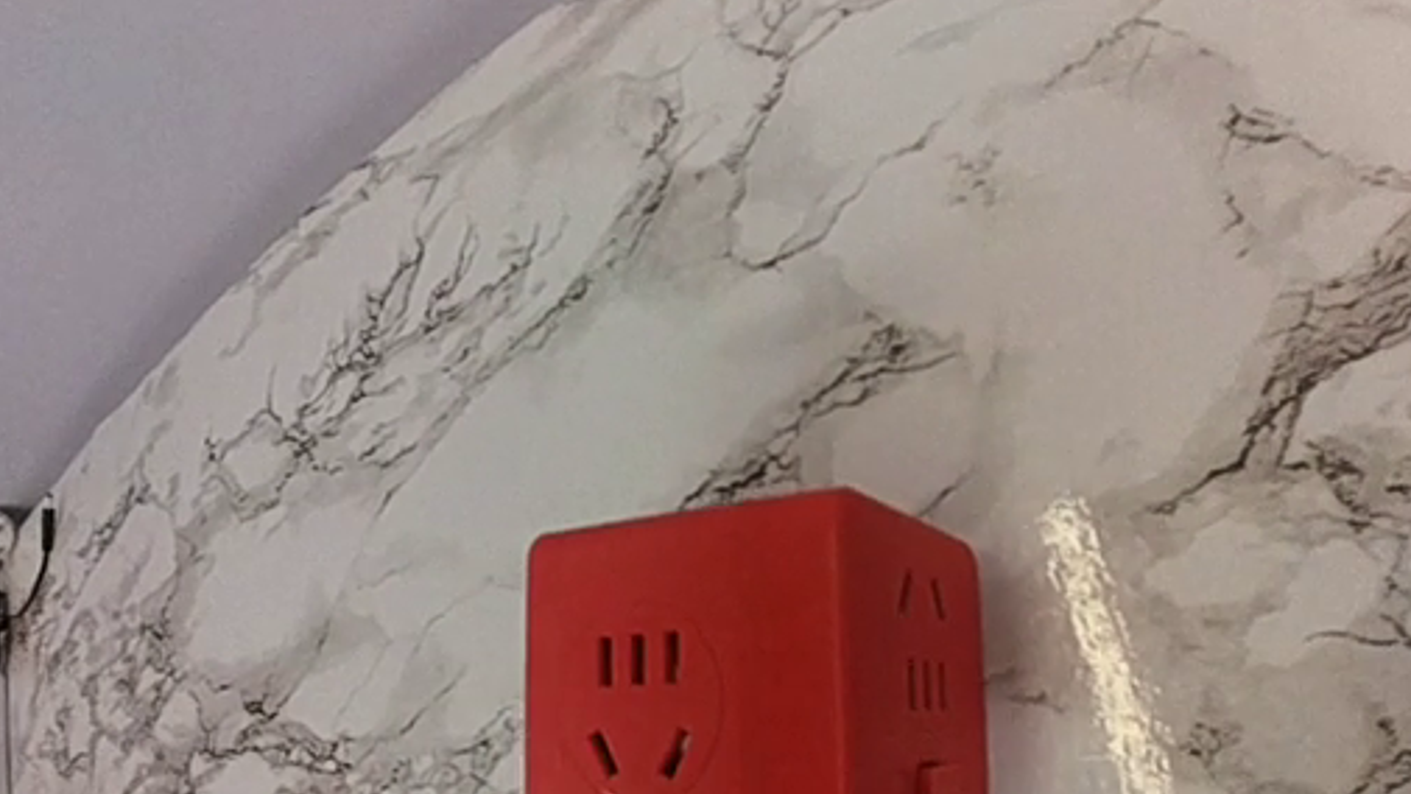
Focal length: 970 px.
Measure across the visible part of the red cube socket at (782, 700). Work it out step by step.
Actual span ≈ 7.9 cm
Opposite edges: (526, 700), (984, 700)
Span in the image = 984 - 526 = 458 px
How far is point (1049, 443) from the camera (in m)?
0.18
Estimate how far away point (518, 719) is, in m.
0.23
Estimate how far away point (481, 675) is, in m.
0.24
